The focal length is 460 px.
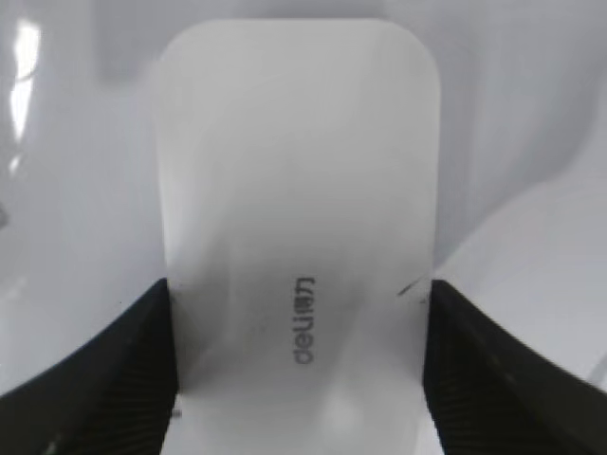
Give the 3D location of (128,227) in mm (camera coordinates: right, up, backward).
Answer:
(-51, -5, -134)

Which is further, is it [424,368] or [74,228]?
[74,228]

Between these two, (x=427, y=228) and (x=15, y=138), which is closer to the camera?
(x=427, y=228)

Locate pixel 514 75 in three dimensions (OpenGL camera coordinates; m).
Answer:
(0.056, 0.036, -0.126)

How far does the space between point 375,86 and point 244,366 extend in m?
0.070

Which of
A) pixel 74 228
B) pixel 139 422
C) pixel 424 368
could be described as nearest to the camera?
pixel 139 422

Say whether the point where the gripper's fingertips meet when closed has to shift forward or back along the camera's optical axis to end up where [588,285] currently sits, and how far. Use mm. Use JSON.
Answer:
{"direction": "forward", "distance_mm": 24}

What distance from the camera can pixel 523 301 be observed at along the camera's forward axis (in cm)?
14.6

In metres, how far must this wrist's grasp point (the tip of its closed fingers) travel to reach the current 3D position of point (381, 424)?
0.037

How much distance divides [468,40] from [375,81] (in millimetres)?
45

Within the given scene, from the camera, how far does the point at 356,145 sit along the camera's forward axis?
0.096m

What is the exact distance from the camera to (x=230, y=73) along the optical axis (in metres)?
0.093

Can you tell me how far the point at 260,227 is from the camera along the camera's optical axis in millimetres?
99

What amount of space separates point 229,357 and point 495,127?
0.093 metres

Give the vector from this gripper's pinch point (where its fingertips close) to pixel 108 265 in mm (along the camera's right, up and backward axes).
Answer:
(-57, 9, -17)

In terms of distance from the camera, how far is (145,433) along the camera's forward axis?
8.8 cm

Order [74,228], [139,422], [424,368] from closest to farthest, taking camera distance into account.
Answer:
[139,422] < [424,368] < [74,228]

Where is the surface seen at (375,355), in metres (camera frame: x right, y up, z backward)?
(0.017, -0.035, -0.111)

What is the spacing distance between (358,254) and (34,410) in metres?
0.064

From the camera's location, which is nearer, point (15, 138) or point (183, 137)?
point (183, 137)

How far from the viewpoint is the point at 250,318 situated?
0.106m

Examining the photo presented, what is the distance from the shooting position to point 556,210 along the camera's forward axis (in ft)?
0.451

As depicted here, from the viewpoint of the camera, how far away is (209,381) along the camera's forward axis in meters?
0.112

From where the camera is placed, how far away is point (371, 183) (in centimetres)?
9.8

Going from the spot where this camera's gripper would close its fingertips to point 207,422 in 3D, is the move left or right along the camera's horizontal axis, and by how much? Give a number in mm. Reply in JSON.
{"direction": "left", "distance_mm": 23}

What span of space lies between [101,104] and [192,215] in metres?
0.048
